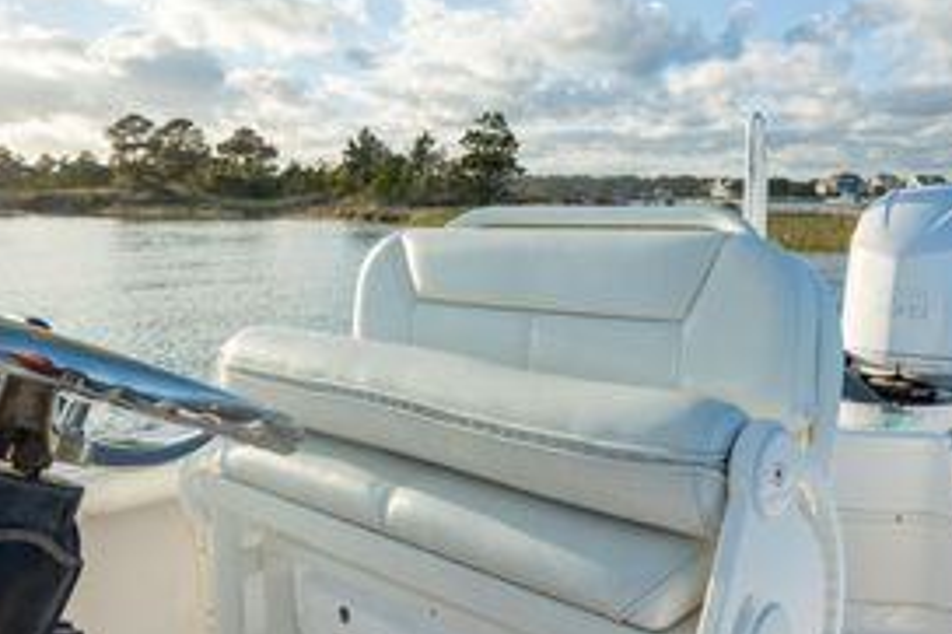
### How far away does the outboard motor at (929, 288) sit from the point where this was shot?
The outboard motor at (929, 288) sits about 3.67 meters away.

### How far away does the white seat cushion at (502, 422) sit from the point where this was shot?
The white seat cushion at (502, 422) sits about 1.44 meters away.

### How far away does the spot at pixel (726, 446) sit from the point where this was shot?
The spot at pixel (726, 446) sits about 1.30 meters away.

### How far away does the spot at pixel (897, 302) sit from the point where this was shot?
The spot at pixel (897, 302) sits about 3.71 meters away.

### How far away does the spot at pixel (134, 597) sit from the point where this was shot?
The spot at pixel (134, 597) sits about 2.21 meters away.

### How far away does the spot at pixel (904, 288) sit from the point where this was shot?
The spot at pixel (904, 288) sits about 3.70 meters away.

